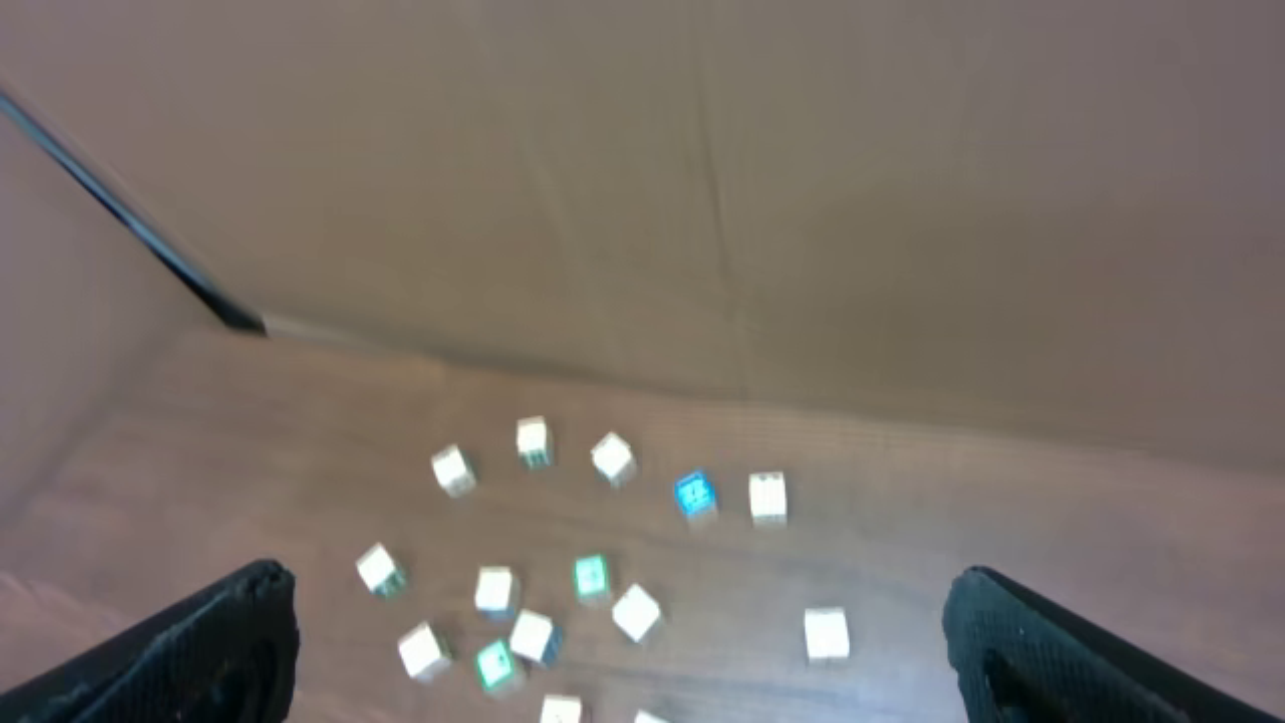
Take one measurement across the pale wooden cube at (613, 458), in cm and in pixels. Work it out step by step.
Actual span ≈ 4.7 cm
Opposite edges: (598, 443), (632, 477)
Span in pixels = √((632 - 598)² + (477 - 443)²) = 48 px
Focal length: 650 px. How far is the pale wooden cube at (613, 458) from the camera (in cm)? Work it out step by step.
Distance = focal length × actual span / span in pixels = 650 × 4.7 / 48 = 63.6 cm
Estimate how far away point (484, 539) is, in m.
0.648
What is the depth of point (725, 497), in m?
0.614
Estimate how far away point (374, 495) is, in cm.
71.3
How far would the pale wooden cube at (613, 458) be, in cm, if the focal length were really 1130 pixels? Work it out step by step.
Distance = focal length × actual span / span in pixels = 1130 × 4.7 / 48 = 110.6 cm
